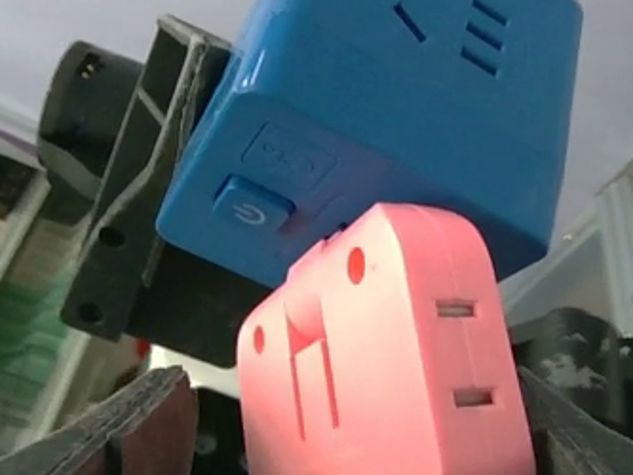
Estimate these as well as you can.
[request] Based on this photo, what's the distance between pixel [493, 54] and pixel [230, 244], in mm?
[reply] They're about 59 mm apart.
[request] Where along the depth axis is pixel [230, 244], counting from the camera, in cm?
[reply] Around 14.4 cm.
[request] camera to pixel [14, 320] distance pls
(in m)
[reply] Approximately 2.222 m.
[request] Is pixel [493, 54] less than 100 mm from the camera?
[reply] no
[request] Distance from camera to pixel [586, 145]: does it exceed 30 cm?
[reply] yes
